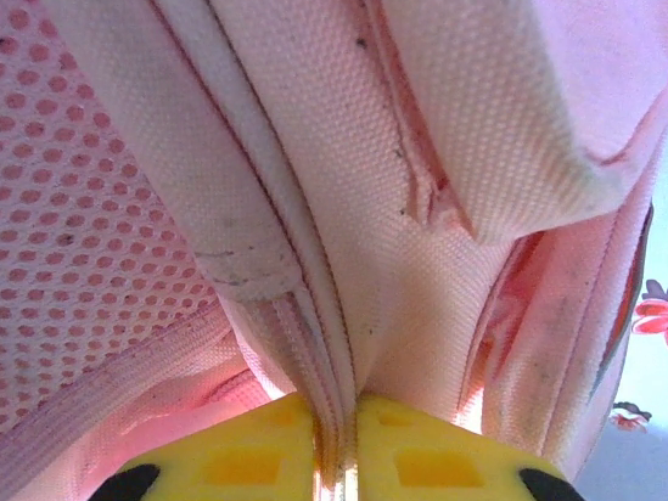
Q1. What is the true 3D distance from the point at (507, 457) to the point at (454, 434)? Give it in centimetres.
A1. approximately 0.9 centimetres

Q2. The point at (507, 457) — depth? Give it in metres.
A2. approximately 0.067 metres

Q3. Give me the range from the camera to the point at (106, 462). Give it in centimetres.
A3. approximately 10.6 centimetres

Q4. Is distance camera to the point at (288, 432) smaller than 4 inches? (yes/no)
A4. yes

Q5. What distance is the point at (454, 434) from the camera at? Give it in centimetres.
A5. approximately 7.3 centimetres

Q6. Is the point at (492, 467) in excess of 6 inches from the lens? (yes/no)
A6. no

